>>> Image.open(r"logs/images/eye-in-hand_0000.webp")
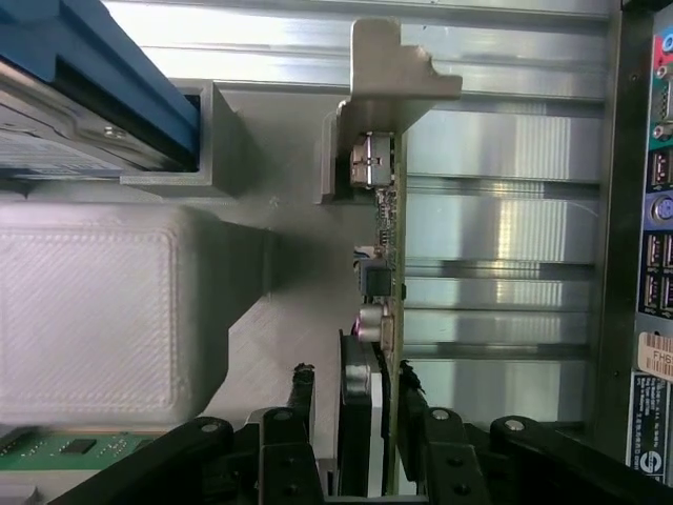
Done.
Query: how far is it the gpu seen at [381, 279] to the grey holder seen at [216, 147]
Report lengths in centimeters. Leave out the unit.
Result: 8.2
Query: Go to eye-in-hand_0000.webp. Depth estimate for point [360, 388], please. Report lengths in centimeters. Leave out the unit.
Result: 11.9
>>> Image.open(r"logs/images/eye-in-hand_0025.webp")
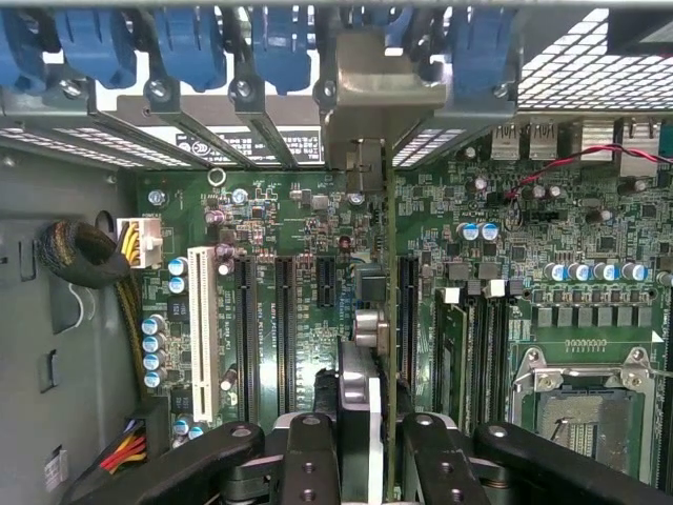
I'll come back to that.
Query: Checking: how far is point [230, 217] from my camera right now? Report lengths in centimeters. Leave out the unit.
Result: 20.7
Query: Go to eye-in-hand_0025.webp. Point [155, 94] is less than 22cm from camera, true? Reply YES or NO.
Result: YES
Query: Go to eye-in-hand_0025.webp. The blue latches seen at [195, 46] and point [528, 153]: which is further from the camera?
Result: point [528, 153]
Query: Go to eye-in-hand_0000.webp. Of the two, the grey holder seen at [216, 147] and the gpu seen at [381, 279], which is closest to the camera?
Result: gpu
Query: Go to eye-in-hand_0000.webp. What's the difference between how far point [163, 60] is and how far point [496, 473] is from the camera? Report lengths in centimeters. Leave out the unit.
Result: 9.8
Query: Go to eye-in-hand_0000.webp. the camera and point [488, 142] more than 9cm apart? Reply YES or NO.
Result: YES
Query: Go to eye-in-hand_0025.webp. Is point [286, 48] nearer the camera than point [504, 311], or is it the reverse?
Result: point [286, 48]
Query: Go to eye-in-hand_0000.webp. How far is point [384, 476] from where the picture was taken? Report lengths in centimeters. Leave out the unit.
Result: 11.7
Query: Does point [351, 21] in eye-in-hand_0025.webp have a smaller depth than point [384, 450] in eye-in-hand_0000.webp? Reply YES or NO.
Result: YES
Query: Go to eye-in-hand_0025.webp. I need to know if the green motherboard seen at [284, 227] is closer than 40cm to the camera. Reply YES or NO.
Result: YES
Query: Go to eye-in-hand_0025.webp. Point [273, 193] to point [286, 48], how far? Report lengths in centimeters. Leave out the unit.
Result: 12.4
